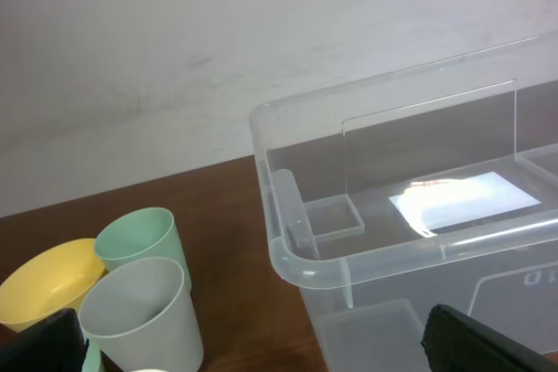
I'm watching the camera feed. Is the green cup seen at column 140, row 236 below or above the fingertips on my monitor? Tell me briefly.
In the picture, the green cup seen at column 140, row 236 is above the fingertips.
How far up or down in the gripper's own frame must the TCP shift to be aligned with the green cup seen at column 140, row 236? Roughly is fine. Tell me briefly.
You'd move 0.12 meters down.
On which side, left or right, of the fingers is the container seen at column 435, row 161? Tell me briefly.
Looks like right.
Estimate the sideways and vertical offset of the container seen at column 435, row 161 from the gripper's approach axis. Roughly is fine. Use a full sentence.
It's 0.21 meters to the right and 0.07 meters down in the gripper's frame.
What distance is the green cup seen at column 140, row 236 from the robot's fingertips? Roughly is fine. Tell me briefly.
0.29 meters, roughly.
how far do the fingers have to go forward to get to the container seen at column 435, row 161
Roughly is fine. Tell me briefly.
Approx. 0.33 meters.
